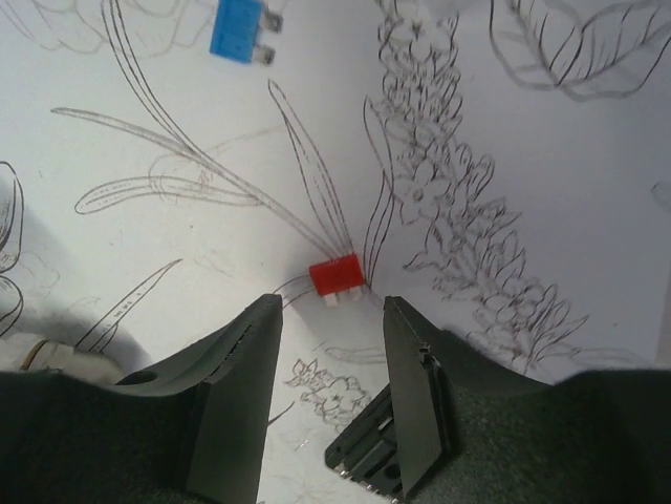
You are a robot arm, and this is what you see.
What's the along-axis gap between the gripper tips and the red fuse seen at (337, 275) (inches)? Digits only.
0.5
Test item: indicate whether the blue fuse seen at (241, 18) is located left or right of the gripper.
left
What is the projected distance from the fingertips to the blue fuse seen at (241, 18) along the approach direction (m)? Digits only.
0.055
